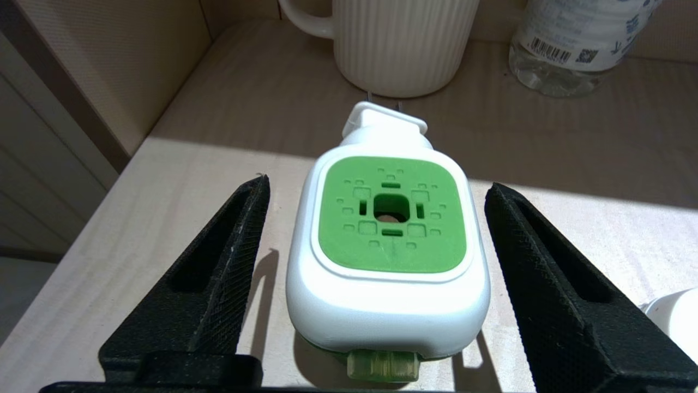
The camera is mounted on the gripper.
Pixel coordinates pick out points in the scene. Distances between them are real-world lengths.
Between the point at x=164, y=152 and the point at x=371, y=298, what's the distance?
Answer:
The distance from the point at x=164, y=152 to the point at x=371, y=298 is 6.9 inches.
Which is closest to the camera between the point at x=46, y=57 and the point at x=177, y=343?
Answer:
Checking the point at x=46, y=57 against the point at x=177, y=343, the one with less depth is the point at x=177, y=343.
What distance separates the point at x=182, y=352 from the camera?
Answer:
The point at x=182, y=352 is at a depth of 2.4 inches.
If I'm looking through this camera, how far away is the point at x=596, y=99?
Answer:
In camera coordinates, the point at x=596, y=99 has a depth of 9.8 inches.
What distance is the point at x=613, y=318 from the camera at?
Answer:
In camera coordinates, the point at x=613, y=318 has a depth of 2.7 inches.
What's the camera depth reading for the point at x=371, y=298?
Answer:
From the viewpoint of this photo, the point at x=371, y=298 is 3.1 inches away.
